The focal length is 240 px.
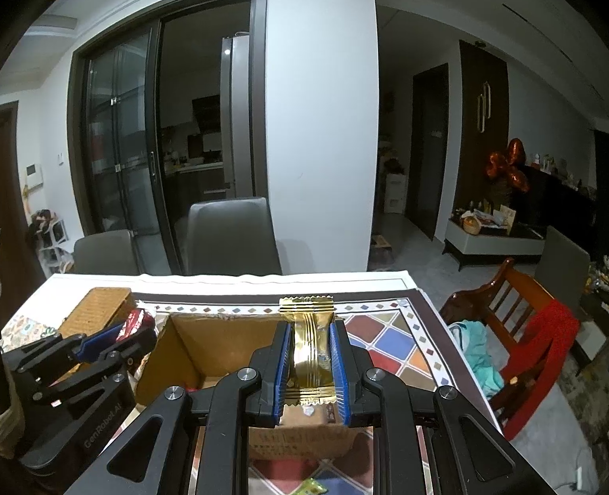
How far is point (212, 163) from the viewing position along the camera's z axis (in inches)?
123.14

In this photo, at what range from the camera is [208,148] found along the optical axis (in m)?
3.334

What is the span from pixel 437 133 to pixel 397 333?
2752 mm

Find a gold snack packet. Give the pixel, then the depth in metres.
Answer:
(308, 346), 0.108 metres

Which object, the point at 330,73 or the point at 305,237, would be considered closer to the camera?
the point at 330,73

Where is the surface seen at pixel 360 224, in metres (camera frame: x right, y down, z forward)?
(0.329, -0.135, 1.415)

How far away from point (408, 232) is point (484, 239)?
1.102m

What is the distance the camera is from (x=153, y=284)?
0.620 m

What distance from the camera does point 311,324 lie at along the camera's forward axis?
0.386ft

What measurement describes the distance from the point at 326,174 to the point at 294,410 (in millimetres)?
1174

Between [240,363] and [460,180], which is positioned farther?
[460,180]

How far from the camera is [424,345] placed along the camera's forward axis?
413 millimetres

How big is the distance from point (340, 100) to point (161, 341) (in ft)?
4.202

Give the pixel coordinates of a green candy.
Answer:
[306,492]

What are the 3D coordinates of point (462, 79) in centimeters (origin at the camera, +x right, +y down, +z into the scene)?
(147.2, -163.1, 152.9)

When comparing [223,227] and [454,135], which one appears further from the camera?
[454,135]

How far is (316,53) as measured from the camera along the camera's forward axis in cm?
97.9

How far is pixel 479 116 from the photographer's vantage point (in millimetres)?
1616

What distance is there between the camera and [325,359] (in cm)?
10.4

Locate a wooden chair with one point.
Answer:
(516, 326)
